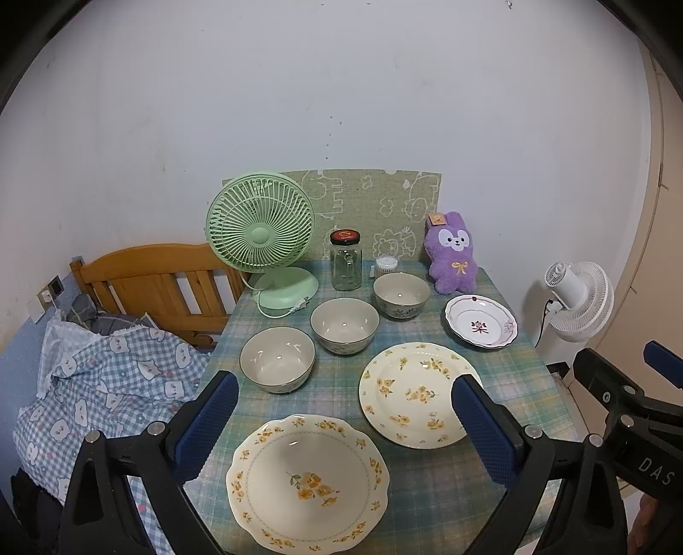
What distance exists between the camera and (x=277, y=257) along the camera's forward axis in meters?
0.50

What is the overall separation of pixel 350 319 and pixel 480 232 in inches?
19.74

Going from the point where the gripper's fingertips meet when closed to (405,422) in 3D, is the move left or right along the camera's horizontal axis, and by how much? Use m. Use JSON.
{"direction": "right", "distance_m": 0.094}

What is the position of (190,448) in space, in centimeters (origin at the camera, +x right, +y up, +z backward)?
(-5.0, -5.0, -6.5)

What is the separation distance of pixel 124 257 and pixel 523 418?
1225 mm

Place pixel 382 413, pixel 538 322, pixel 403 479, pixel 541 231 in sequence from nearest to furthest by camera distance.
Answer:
pixel 403 479 < pixel 382 413 < pixel 541 231 < pixel 538 322

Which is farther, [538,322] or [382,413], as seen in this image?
[538,322]

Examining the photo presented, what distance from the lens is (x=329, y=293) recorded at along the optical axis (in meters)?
0.66

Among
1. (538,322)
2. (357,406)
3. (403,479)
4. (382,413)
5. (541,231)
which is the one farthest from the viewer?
(538,322)

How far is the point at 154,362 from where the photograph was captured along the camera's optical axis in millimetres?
725

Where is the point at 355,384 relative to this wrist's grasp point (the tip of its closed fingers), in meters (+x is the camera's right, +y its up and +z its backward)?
(0.019, -0.116, -0.310)

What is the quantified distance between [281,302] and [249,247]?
0.18 meters

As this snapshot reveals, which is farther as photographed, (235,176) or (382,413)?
(235,176)

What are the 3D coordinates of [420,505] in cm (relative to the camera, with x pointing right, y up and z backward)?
(10.2, -28.0, -26.1)

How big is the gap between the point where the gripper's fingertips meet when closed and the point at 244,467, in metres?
0.29

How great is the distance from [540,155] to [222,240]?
34.80 inches

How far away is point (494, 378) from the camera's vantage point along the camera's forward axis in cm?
42.3

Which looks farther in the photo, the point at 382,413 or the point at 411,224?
the point at 411,224

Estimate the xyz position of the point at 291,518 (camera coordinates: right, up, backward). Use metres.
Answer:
(-0.069, -0.289, -0.247)

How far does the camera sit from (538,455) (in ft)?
0.17

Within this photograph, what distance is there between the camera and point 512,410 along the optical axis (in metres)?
0.36

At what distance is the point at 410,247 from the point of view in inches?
29.19

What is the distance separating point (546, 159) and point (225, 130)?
3.034 feet

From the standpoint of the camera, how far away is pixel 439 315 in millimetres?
580

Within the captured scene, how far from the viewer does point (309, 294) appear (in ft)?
2.12

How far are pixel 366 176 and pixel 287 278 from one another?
33.5 centimetres

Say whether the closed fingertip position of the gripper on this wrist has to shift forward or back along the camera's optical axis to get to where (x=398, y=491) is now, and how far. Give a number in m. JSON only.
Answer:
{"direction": "forward", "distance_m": 0.152}
